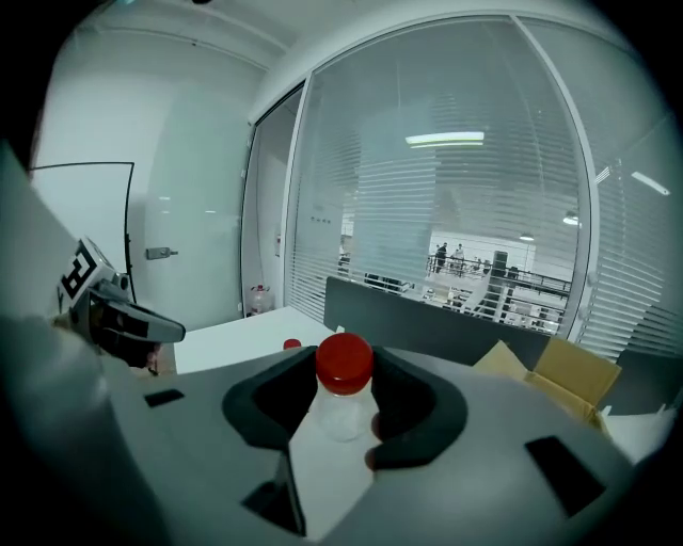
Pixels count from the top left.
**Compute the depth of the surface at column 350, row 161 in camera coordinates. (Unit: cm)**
63.9

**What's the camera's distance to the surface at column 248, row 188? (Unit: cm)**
144.0

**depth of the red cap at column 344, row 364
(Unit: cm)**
8.7

